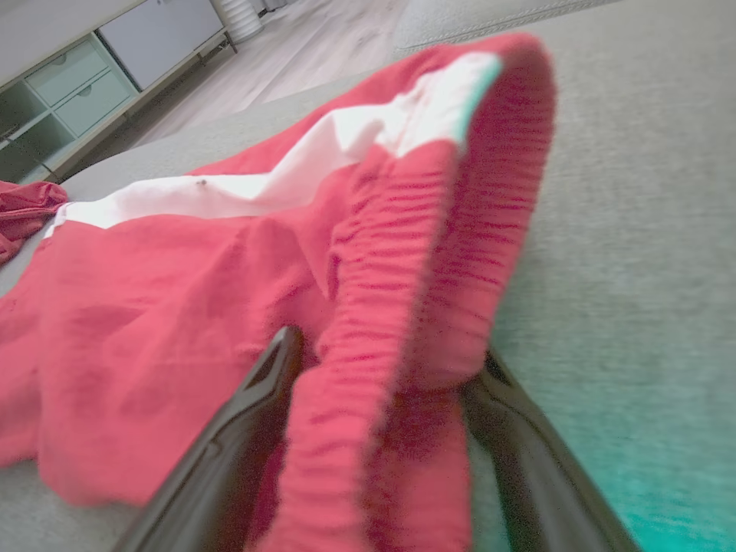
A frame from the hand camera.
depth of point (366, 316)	67 mm.
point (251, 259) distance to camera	115 mm.
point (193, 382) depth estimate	106 mm.
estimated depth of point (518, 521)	62 mm.
